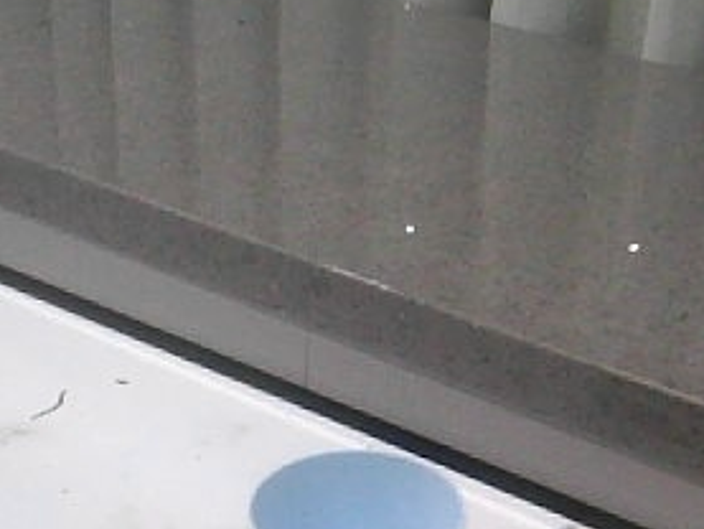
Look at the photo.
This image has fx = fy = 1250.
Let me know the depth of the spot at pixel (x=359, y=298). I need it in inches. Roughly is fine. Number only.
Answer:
27
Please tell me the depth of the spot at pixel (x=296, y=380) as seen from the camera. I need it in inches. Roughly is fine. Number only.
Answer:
30
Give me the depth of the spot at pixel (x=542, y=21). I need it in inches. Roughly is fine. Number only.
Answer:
52
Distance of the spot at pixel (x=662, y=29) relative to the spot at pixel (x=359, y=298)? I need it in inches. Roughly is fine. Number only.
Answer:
26
